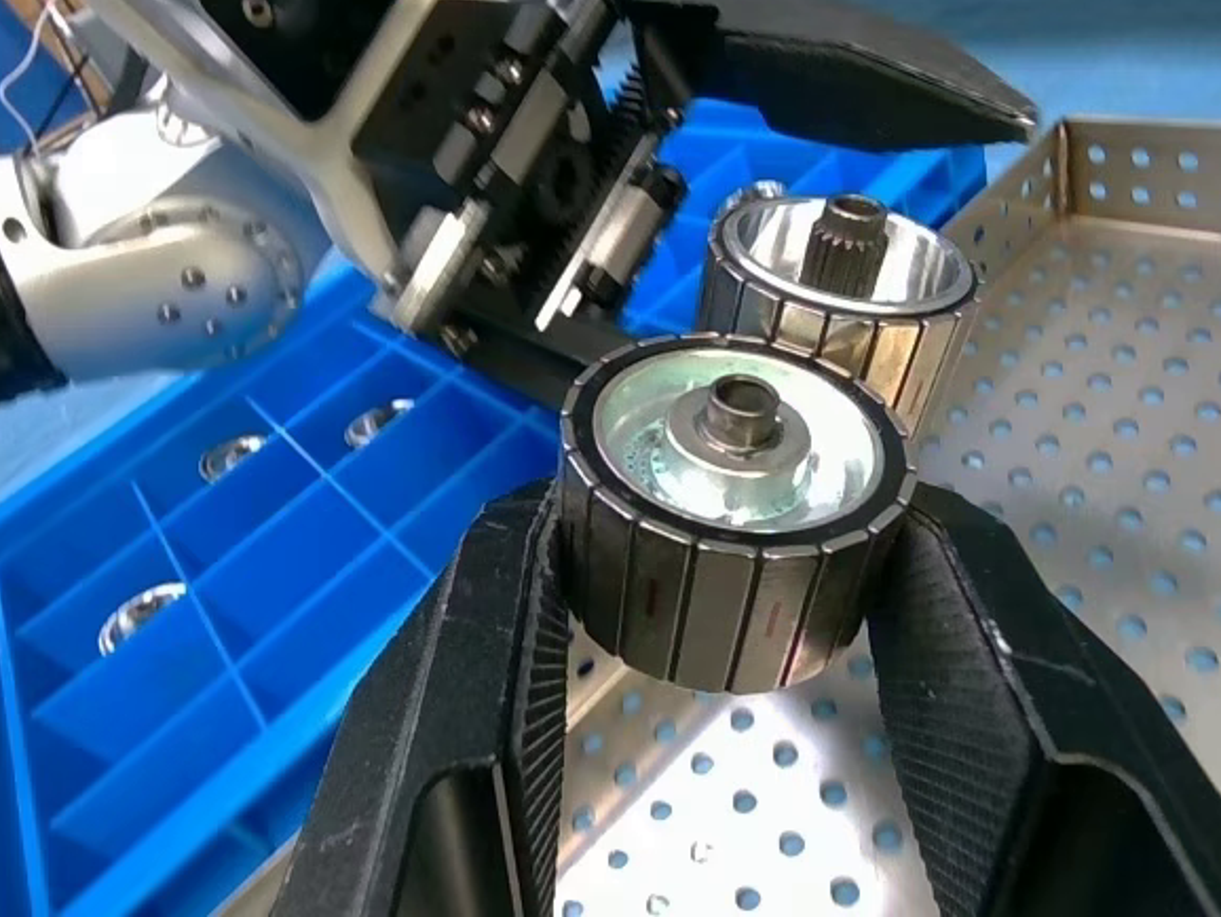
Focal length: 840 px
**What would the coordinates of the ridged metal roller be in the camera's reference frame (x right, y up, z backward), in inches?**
(0.5, -0.2, -3.1)

